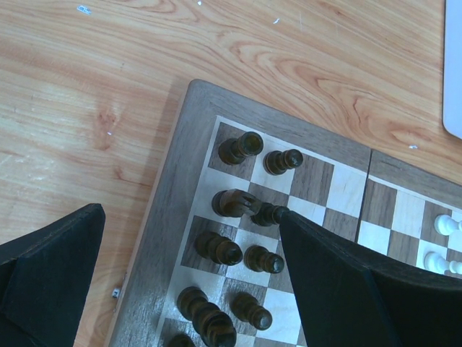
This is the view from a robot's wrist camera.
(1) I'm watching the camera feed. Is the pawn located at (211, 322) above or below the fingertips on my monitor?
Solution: Below
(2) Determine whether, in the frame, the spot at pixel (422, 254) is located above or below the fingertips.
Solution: Below
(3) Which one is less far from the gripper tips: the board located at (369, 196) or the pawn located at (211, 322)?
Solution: The pawn
